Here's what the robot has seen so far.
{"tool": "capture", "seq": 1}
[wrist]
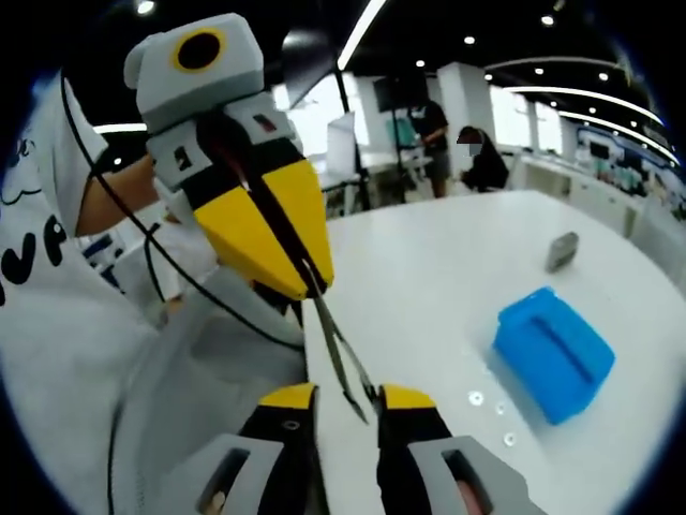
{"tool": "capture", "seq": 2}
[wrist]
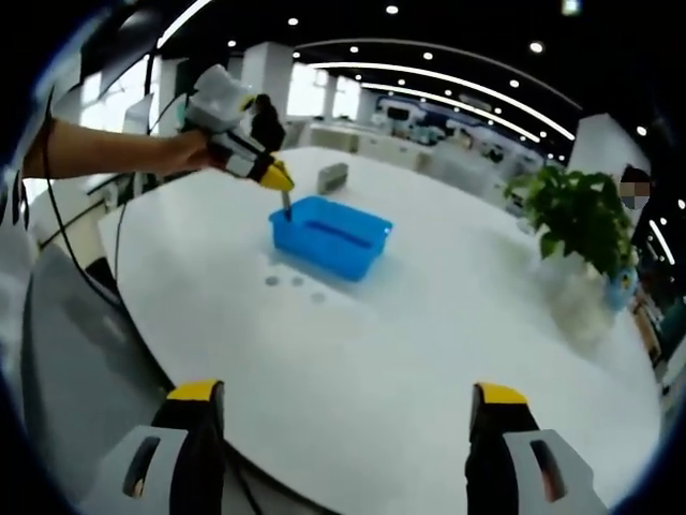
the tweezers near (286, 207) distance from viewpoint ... 313 mm
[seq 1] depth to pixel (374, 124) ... 2953 mm
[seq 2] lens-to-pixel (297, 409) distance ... 176 mm
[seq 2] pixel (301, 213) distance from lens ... 402 mm
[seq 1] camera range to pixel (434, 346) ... 277 mm
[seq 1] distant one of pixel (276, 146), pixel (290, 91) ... pixel (290, 91)
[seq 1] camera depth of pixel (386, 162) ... 1851 mm
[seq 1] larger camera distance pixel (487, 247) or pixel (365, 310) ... pixel (487, 247)
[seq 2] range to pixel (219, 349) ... 205 mm
